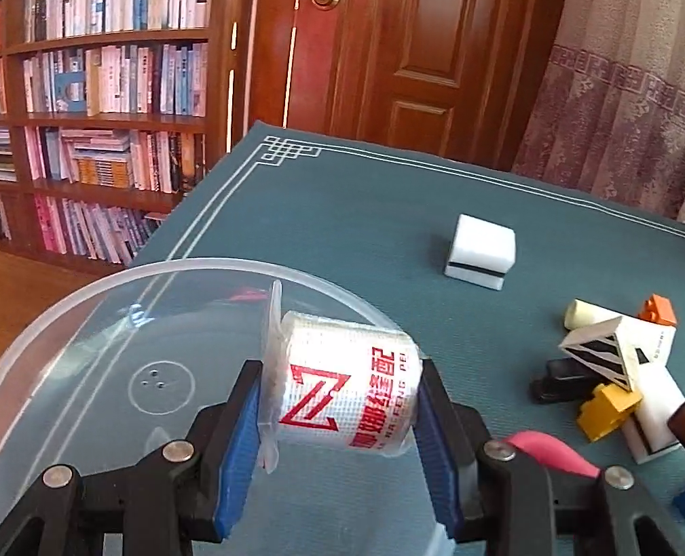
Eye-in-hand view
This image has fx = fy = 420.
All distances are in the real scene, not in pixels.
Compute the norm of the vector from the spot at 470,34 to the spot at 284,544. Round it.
117 cm

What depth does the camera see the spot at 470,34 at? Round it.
95 cm

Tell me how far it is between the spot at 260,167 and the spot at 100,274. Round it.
118 cm

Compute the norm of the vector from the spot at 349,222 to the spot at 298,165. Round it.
13 cm

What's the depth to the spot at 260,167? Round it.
43 cm

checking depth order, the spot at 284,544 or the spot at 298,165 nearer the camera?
The spot at 284,544

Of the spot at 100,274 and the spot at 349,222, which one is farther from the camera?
The spot at 100,274

